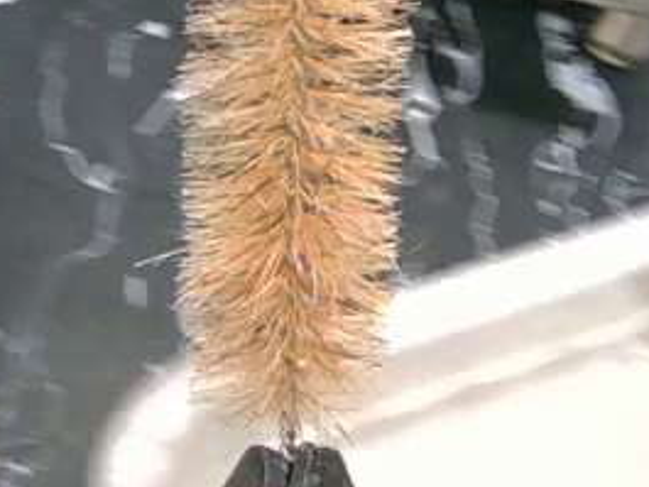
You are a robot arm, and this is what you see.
In the real scene, the spot at pixel (160, 478) and the spot at pixel (86, 461) are separated by 14.9 cm, point to point.
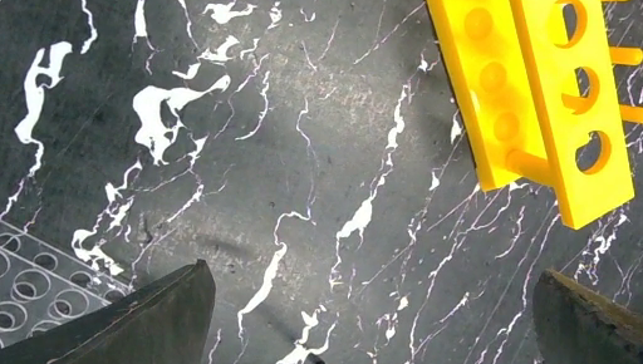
In the real scene, the spot at pixel (402, 192) and the spot at pixel (249, 255) are separated by 9.9 cm, point to point.
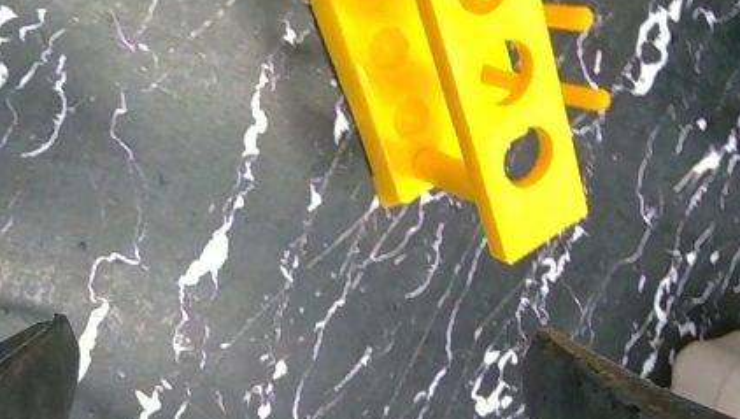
In the real scene, the spot at pixel (18, 305) and the spot at pixel (493, 130) are separated by 19.1 cm, point to point.
